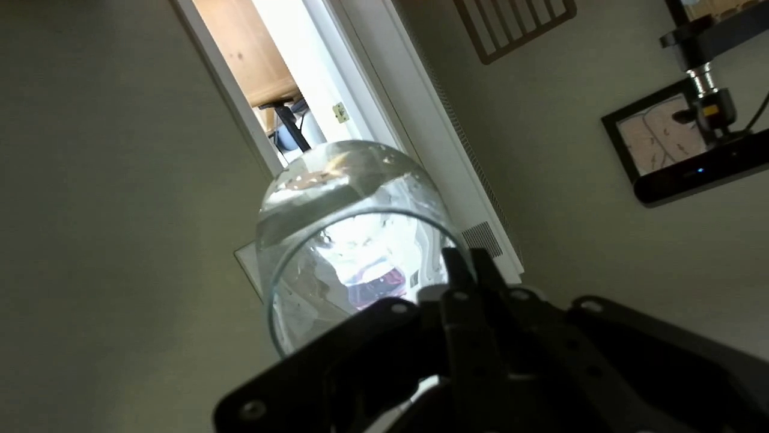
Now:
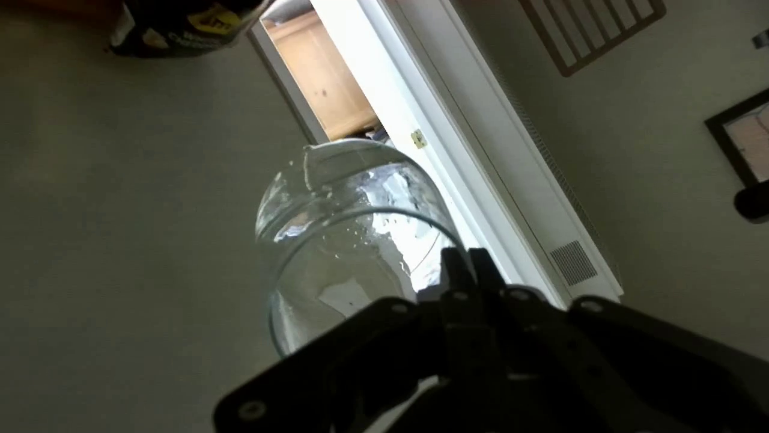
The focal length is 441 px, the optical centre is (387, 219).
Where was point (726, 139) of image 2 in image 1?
[617, 135]
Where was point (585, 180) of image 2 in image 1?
[496, 165]
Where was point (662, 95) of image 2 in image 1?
[568, 90]
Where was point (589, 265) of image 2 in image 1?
[495, 245]
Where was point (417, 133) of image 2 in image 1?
[339, 107]
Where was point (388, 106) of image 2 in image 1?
[310, 77]
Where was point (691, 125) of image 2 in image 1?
[590, 121]
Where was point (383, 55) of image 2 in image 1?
[307, 21]
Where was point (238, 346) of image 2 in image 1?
[139, 325]
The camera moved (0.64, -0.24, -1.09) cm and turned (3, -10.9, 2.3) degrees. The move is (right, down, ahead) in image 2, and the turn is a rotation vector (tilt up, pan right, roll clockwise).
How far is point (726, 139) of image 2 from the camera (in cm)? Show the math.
Same point in image 1: (617, 135)
Lens distortion: small
Corrected for the turn = (617, 135) rotated by (-3, 10.9, -2.3) degrees = (730, 137)
Parallax in x = 730 - 726 = 4 px, too small to triangulate
Depth by eye ~ 146.3 cm
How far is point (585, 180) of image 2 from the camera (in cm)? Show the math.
Same point in image 1: (496, 165)
Lens distortion: small
Corrected for the turn = (496, 165) rotated by (-3, 10.9, -2.3) degrees = (588, 179)
Parallax in x = 588 - 585 = 3 px, too small to triangulate
Depth by eye ~ 168.2 cm
